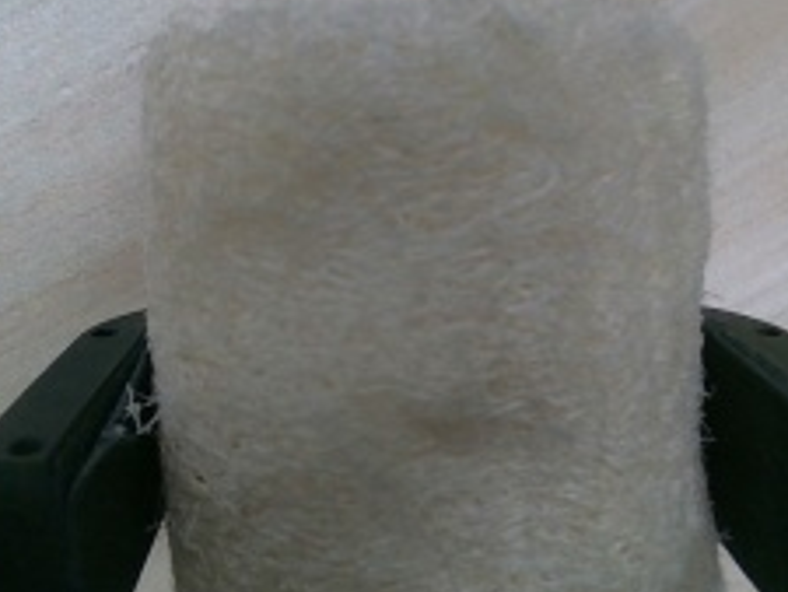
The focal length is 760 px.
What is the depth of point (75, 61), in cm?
10.5
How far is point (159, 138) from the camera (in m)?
0.071
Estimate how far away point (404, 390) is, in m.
0.069
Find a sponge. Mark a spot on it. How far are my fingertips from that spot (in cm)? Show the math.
Where the fingertips would meet: at (418, 359), depth ≈ 11.4 cm
Sponge: at (429, 246), depth ≈ 6.7 cm
Ahead = object depth - fingertip depth = 6.7 - 11.4 = -4.7 cm
Right of the fingertips ≈ -0.3 cm
Down from the fingertips ≈ -1.3 cm
Total distance = √(ahead² + right² + down²) = √((-4.7)² + (-0.3)² + (-1.3)²) = 4.9 cm
